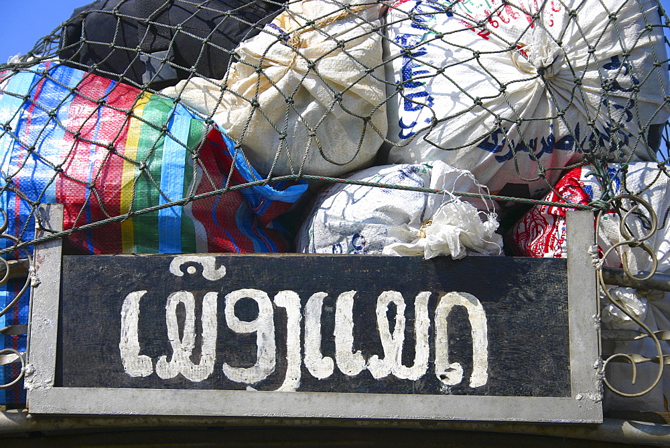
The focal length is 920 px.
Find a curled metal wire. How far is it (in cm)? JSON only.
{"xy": [624, 259], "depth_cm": 154.1}
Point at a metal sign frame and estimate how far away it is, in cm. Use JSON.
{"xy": [323, 403], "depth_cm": 148.6}
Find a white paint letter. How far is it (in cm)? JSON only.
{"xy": [291, 338], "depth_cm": 149.8}
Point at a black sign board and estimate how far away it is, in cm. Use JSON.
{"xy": [311, 336], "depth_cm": 149.5}
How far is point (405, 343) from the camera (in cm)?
149.5
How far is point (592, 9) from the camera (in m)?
1.745
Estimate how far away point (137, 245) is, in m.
1.670
